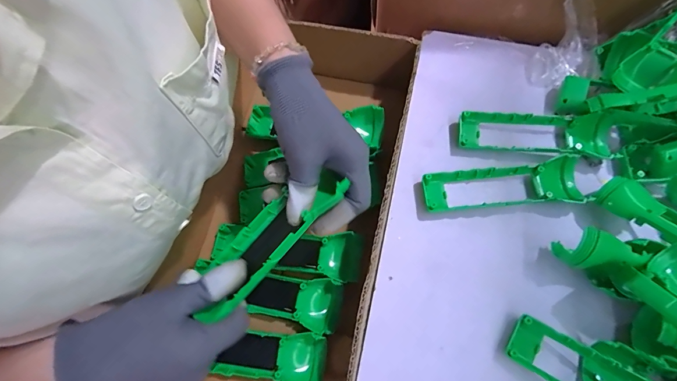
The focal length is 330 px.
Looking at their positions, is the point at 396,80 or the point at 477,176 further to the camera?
the point at 396,80

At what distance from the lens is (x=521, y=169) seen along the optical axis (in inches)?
13.37

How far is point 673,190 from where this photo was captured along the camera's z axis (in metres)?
0.315

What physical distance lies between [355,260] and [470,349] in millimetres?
134

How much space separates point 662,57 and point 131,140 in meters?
0.477

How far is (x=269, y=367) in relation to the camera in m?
0.326

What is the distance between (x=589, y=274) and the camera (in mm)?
305

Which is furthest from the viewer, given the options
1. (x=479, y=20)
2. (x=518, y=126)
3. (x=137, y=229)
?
(x=479, y=20)

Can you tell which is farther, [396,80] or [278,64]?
[396,80]

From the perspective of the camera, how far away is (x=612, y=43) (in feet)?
1.172

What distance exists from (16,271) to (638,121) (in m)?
0.524

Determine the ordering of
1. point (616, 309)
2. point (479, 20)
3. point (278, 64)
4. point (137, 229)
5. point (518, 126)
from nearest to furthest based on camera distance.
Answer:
1. point (137, 229)
2. point (278, 64)
3. point (616, 309)
4. point (518, 126)
5. point (479, 20)

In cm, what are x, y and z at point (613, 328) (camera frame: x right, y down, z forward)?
(25.4, 12.8, 29.4)

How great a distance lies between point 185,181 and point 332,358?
0.222m

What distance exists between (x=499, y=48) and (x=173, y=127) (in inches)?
15.72

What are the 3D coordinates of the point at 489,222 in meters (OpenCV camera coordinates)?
(0.161, 0.034, 0.341)

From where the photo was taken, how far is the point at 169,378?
219 mm

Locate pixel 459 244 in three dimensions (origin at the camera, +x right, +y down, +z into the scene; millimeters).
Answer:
(126, 56, 335)

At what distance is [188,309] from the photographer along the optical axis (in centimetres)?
25.1

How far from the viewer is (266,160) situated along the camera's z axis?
40.4cm

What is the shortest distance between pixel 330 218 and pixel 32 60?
192 mm

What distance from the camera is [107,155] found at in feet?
0.632

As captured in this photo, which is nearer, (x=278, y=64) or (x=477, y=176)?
(x=278, y=64)
